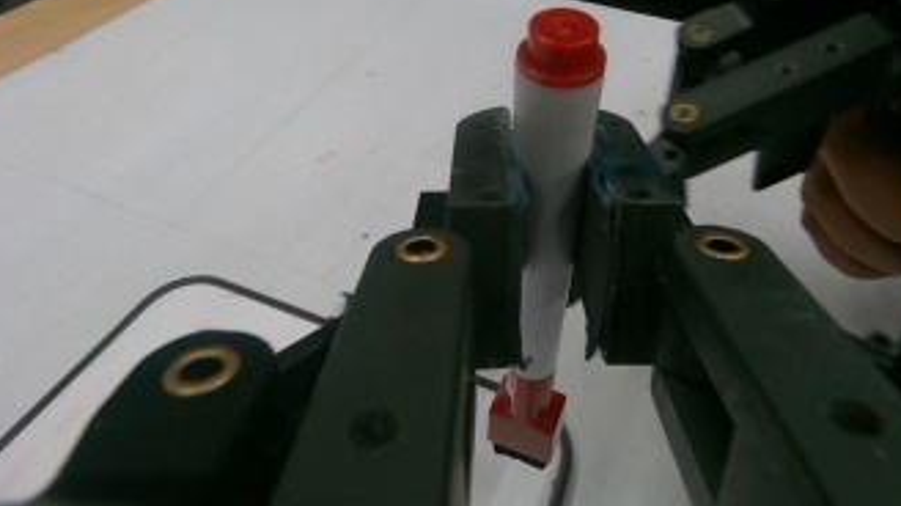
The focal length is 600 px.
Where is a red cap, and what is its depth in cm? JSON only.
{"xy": [559, 53], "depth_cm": 8.0}
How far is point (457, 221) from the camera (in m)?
0.082
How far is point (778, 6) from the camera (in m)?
0.153
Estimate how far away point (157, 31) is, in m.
0.349
